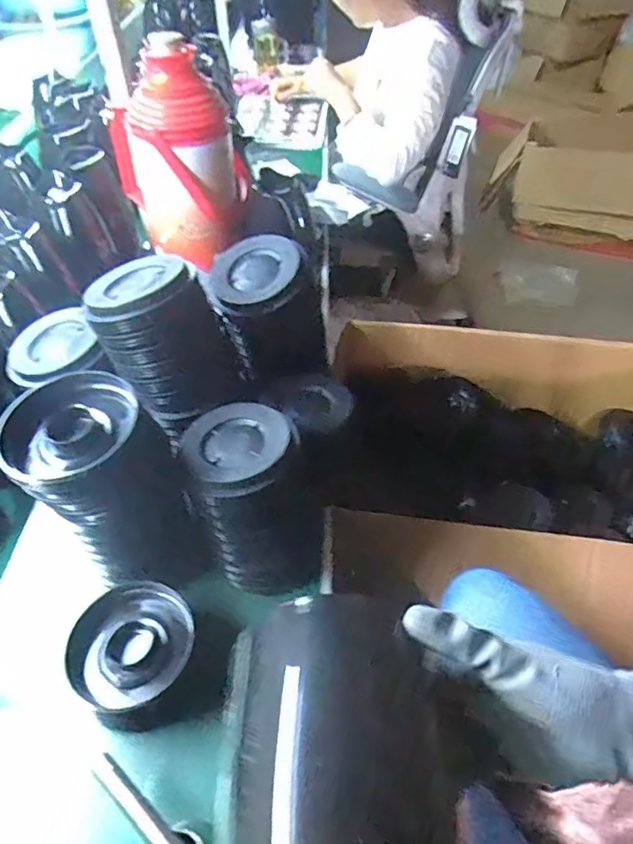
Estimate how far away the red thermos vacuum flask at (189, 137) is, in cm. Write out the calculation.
Opposite edges: (148, 38), (221, 252)
Physical size ~ 35.7 cm
Size in the image = sqrt((221 - 148)**2 + (252 - 38)**2) = 226 px
Focal length ~ 560 px
Depth = focal length * physical size / size in the image = 560 * 35.7 / 226 = 88.5 cm
